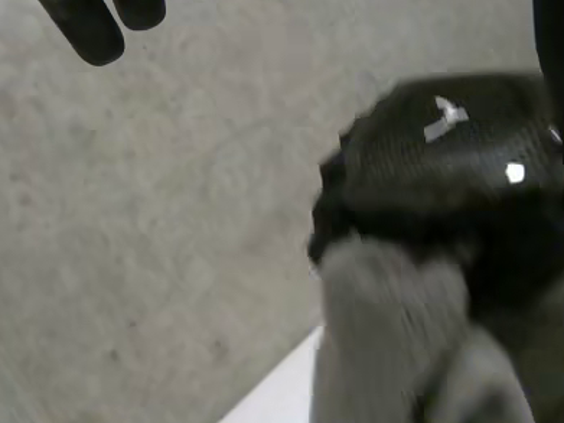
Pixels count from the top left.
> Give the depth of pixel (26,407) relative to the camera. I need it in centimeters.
60.9 centimetres
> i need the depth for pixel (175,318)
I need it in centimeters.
71.4 centimetres
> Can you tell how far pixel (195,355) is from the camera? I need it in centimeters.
72.3 centimetres
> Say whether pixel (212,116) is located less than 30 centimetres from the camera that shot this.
no
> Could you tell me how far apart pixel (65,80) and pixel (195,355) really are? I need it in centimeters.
37.0 centimetres
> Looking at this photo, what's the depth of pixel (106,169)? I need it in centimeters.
68.7 centimetres
